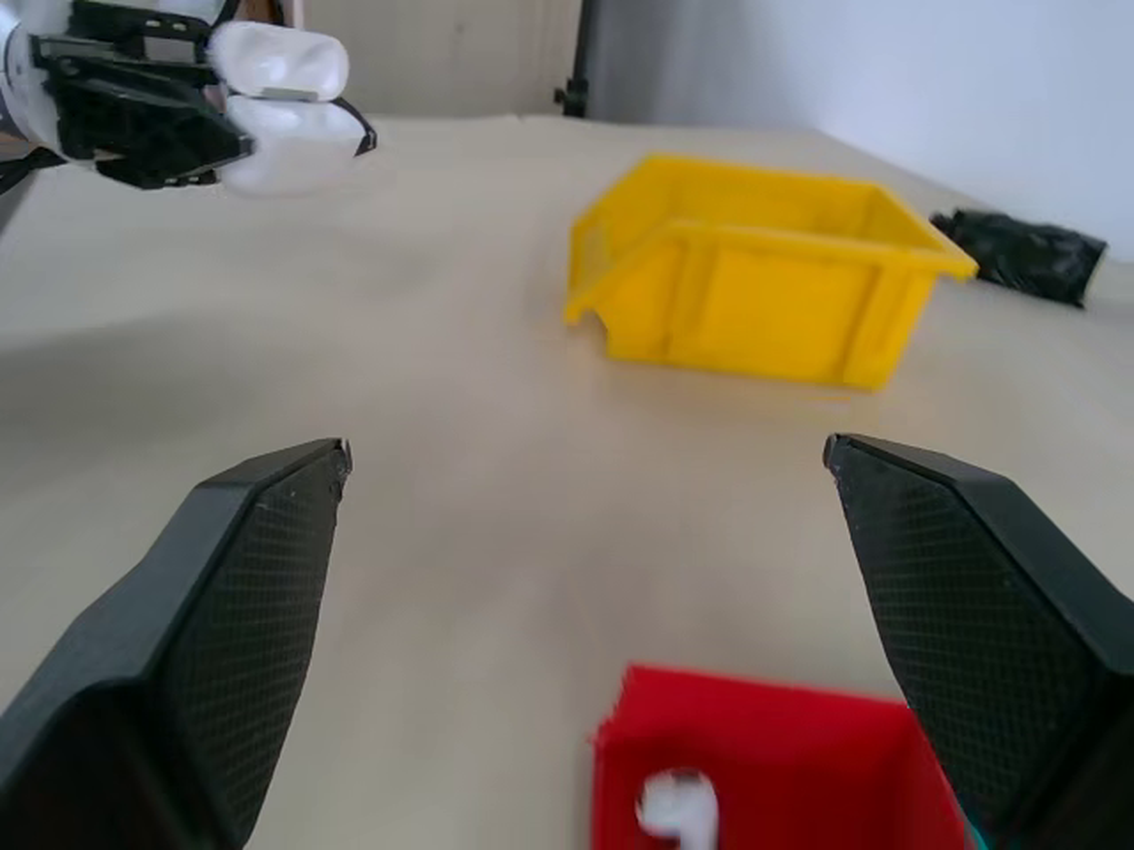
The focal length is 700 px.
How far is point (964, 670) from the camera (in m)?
0.070
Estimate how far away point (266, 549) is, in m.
0.073
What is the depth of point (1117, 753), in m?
0.056
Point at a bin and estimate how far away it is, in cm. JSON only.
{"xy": [766, 294], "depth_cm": 32.8}
